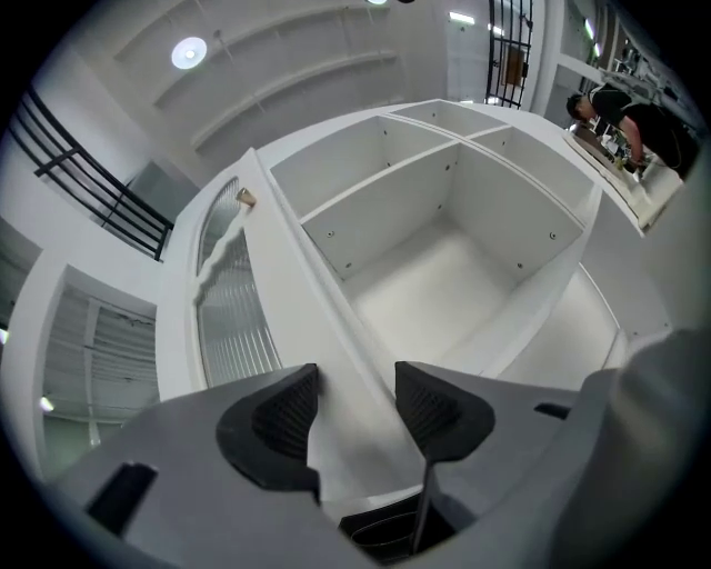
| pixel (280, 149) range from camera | 112.6 cm. |
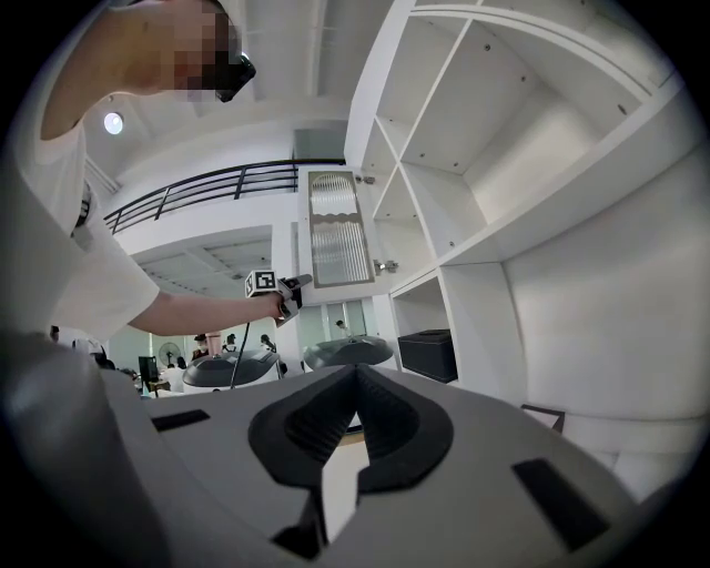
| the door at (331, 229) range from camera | 62.8 cm. |
